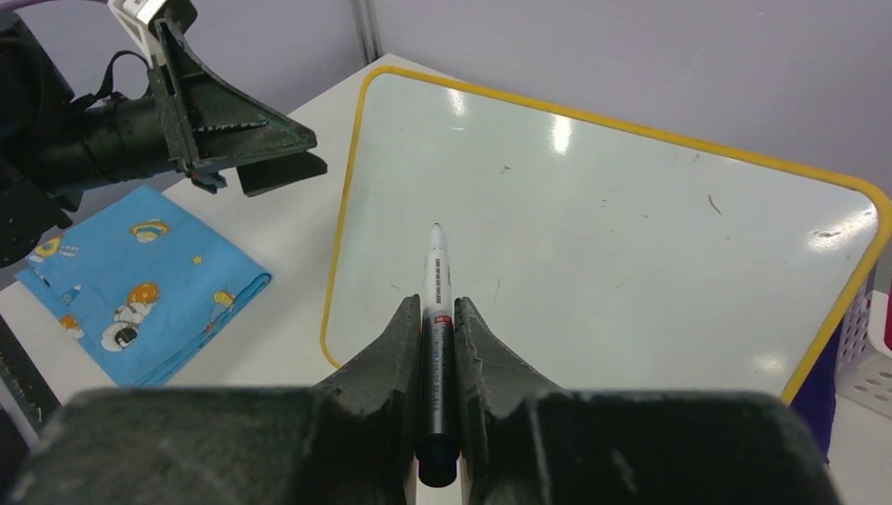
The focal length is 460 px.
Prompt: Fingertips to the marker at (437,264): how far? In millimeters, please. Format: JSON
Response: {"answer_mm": 32}

